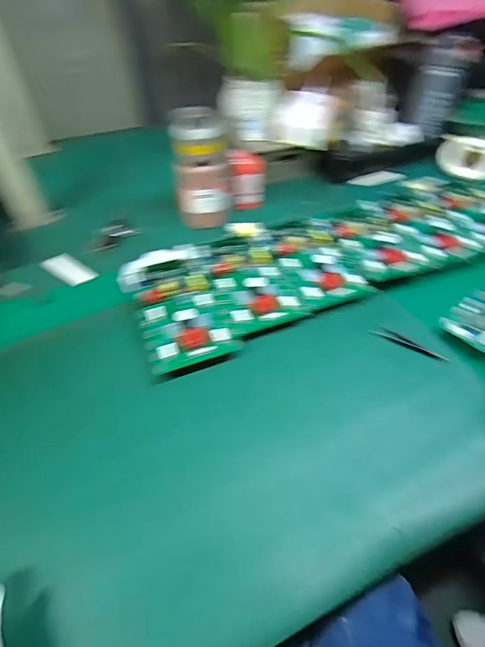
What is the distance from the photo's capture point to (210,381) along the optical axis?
22.83 inches

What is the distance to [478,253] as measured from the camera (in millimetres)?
673

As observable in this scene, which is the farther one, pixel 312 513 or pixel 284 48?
pixel 284 48

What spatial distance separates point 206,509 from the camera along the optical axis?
1.717 ft

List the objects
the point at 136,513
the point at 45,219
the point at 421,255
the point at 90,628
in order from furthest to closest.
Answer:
the point at 45,219, the point at 421,255, the point at 136,513, the point at 90,628

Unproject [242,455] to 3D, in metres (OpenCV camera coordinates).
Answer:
(0.000, 0.203, 0.561)

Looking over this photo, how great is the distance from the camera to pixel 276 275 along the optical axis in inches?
24.96

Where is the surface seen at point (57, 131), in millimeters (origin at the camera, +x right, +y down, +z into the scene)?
(-542, -563, 1073)

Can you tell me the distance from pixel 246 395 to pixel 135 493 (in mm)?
211

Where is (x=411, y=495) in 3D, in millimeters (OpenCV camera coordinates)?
(222, 227, 483)

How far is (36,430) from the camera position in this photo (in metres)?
0.48

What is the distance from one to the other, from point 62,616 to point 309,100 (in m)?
0.97

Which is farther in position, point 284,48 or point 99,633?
point 284,48

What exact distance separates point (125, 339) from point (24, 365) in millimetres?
146

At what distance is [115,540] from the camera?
0.45 meters

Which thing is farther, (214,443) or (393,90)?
(393,90)

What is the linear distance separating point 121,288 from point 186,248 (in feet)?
0.48

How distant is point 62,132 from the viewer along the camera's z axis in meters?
1.08

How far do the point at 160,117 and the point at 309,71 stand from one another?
0.54m

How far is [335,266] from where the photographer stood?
2.102 ft

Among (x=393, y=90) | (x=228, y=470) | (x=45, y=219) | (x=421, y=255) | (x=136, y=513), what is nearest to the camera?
(x=136, y=513)

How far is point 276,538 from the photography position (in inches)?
20.32

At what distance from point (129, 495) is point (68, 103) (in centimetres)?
110.4
